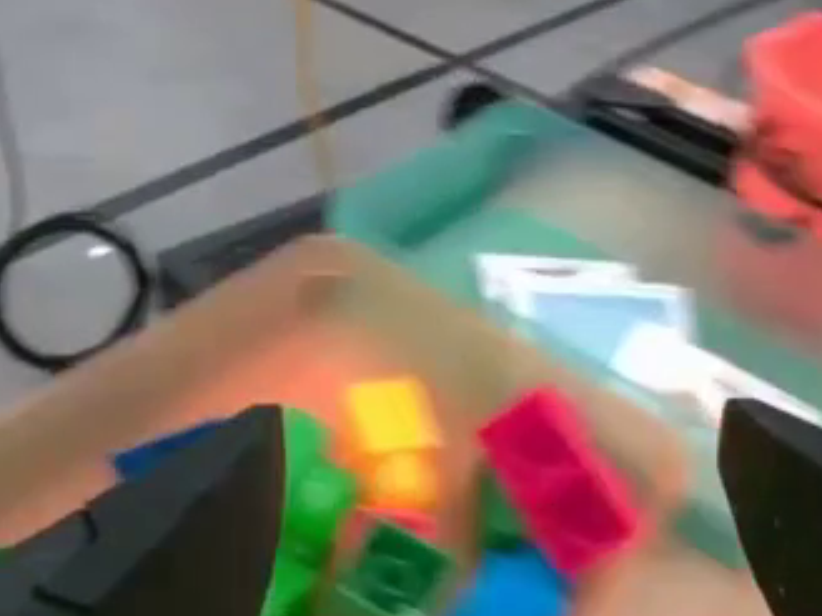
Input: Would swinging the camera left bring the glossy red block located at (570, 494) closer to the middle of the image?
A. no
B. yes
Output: A
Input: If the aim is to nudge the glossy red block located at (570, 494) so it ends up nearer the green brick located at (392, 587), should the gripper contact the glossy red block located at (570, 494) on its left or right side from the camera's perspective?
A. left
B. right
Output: B
